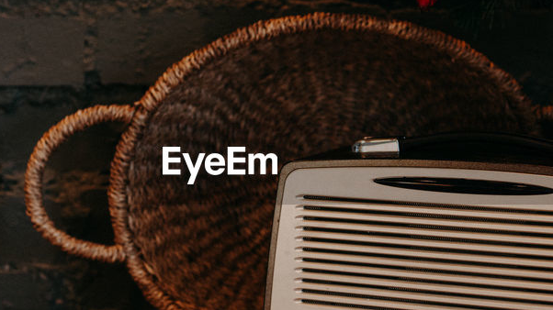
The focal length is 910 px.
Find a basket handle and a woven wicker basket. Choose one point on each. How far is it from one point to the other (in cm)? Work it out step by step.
Basket handle: pixel (39, 176), depth ≈ 66.7 cm
Woven wicker basket: pixel (279, 117), depth ≈ 73.1 cm
Difference across the image ≈ 18.0 cm
Depth difference = 73.1 - 66.7 = 6.4 cm
Distance = √(difference across the image² + depth difference²) = √(18.0² + 6.4²) = 19.1 cm
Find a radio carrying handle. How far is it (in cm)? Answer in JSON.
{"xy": [500, 143], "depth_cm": 58.3}
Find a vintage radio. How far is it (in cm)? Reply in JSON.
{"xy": [488, 282], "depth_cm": 52.9}
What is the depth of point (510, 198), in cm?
52.3
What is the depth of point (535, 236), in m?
0.524
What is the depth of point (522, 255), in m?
0.525
